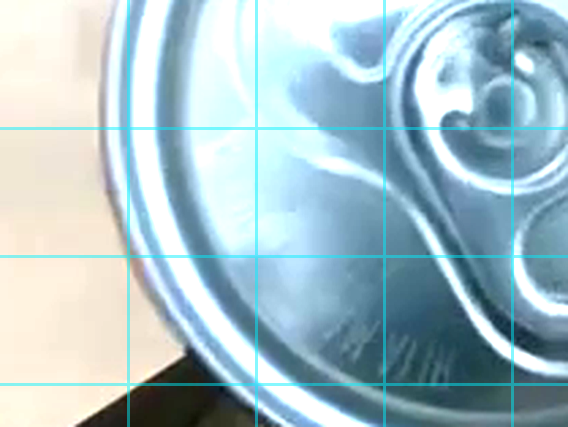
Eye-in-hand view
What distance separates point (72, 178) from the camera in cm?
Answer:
18.9
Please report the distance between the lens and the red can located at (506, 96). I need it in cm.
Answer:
6.2
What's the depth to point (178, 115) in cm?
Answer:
6.4
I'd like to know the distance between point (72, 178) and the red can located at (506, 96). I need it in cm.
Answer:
14.0
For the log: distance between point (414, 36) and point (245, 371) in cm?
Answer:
2.7
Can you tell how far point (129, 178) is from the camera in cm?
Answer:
6.3
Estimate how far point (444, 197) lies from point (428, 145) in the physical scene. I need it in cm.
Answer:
0.4
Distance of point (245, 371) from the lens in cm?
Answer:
6.2
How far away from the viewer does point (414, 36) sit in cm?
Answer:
6.3
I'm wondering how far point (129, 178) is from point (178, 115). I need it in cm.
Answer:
0.6
